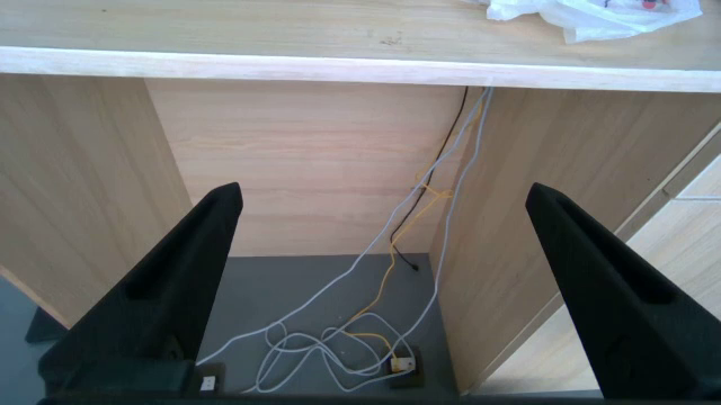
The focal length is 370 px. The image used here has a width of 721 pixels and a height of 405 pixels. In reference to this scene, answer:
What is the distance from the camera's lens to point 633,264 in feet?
0.31

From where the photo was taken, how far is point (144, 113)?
0.80m

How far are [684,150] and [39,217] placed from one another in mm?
792

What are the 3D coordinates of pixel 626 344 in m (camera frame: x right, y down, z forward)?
(0.060, 0.031, 0.085)

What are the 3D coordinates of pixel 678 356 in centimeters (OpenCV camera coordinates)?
(6.0, 2.8, 7.2)

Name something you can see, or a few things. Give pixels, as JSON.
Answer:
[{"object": "bag", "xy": [586, 11]}]

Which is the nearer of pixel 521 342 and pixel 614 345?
pixel 614 345

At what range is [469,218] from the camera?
0.98 meters

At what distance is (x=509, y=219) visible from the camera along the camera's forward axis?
0.78 m

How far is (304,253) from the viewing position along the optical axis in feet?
4.25

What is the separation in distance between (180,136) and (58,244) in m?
0.43

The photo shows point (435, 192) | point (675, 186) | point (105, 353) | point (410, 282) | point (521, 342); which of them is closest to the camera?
point (105, 353)

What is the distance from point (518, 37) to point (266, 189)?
0.87m

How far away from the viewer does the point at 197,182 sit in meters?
1.02

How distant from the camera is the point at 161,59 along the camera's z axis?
22.3cm

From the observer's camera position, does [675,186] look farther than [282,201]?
No

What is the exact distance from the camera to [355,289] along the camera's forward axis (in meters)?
1.23

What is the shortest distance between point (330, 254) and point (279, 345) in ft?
1.12
